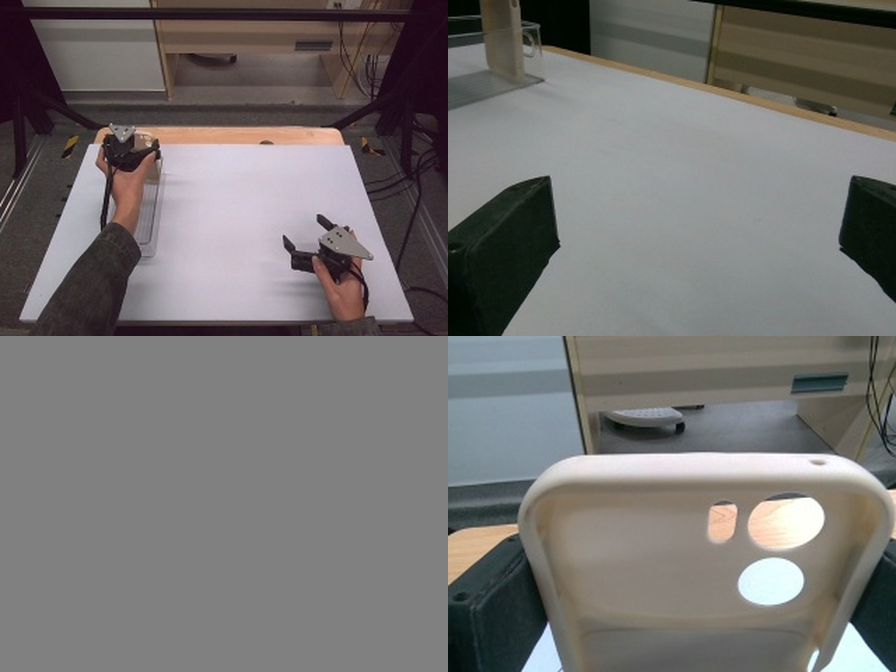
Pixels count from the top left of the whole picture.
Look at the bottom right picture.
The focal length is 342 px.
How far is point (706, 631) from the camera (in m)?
0.093
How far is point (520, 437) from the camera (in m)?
1.253
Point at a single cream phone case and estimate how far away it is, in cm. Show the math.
Pixel: (703, 578)
Edge pixels: (538, 582), (867, 582)
Size in pixels = 867 - 538 = 329 px
True size ~ 7.8 cm
Distance from the camera = focal length * true size / size in pixels = 342 * 7.8 / 329 = 8.1 cm
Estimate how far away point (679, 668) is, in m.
0.103
